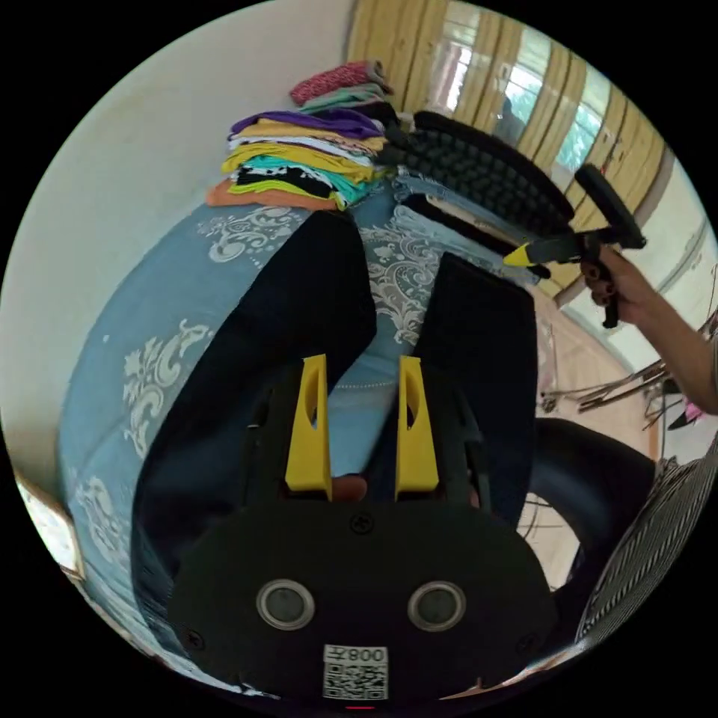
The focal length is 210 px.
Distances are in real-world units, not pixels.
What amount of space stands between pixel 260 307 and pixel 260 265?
0.113 meters

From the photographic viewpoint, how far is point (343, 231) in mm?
405

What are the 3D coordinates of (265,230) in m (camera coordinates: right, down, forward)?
(-0.225, -0.318, 0.406)

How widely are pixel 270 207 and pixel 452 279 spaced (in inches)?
20.30

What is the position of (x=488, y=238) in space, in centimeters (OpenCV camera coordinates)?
(30.8, -30.8, 39.8)

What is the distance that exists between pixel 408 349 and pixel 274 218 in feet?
1.546

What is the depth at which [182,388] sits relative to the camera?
25.2 centimetres

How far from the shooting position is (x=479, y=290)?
377mm

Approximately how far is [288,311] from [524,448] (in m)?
0.436

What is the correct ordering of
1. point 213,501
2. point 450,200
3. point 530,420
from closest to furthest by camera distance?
point 213,501 < point 530,420 < point 450,200

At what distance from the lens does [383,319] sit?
33.1cm

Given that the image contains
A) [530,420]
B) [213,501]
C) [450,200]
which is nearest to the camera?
[213,501]

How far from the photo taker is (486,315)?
1.155ft

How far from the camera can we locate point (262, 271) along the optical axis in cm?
35.0

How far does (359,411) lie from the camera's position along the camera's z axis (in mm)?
269

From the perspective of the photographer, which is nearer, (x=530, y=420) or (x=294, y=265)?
(x=530, y=420)

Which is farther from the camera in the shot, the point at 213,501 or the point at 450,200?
the point at 450,200

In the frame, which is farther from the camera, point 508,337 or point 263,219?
point 263,219

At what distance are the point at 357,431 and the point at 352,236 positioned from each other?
386mm

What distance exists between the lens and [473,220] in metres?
0.379

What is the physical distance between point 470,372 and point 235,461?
0.356 metres

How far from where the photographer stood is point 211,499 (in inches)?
7.76

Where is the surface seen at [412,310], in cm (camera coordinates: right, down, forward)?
(8.7, -9.5, 34.6)
